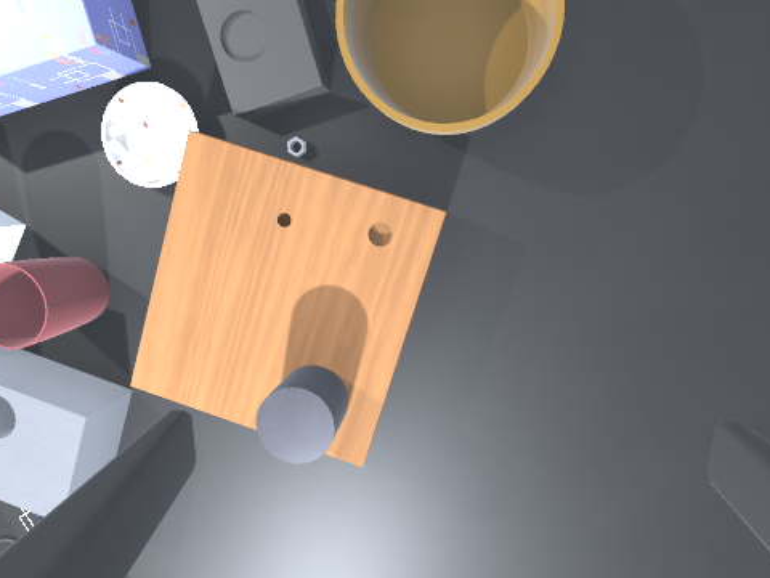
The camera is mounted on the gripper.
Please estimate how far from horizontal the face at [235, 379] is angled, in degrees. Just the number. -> 0
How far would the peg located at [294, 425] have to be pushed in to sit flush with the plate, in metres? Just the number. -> 0.048
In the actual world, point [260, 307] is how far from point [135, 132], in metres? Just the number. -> 0.174
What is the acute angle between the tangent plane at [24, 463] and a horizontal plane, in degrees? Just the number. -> 0
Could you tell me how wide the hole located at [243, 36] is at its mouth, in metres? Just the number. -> 0.035
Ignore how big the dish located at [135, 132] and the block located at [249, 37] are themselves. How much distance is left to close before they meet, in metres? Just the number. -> 0.032
